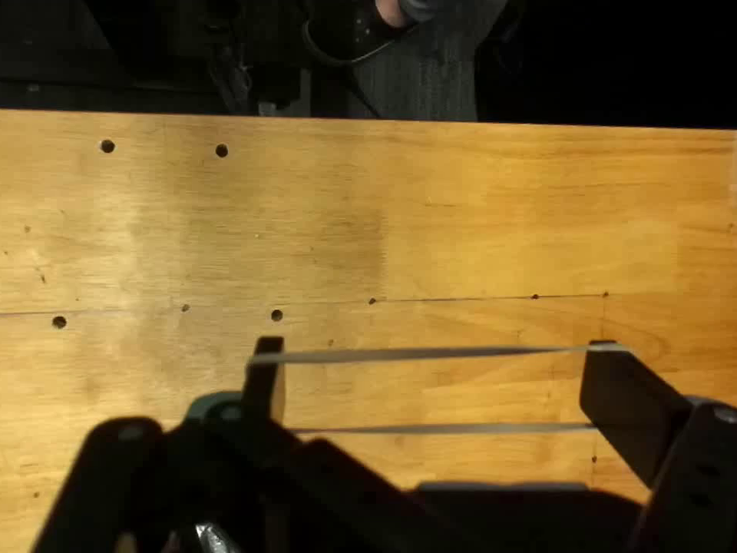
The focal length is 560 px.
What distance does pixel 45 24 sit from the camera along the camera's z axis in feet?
3.623

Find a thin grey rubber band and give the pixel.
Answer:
(388, 355)

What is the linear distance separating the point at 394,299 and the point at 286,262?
93 mm

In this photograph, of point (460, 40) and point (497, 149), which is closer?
point (497, 149)

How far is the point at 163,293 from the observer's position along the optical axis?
0.410 meters

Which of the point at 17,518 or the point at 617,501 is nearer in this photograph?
the point at 617,501

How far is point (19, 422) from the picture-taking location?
396mm

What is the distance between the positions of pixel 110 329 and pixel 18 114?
0.161 metres

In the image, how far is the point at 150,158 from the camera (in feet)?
1.297

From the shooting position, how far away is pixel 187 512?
11.1 cm

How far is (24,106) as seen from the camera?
3.682 feet

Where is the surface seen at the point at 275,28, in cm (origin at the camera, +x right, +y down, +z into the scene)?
(-20.4, -54.1, 121.8)

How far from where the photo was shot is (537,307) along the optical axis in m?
0.490

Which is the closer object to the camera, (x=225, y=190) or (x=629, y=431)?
(x=629, y=431)

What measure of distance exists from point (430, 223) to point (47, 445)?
0.337 meters

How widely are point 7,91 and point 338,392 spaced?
1.081 metres

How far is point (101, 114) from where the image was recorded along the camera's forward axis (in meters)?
0.384

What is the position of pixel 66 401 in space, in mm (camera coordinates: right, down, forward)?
(-224, 92, 402)
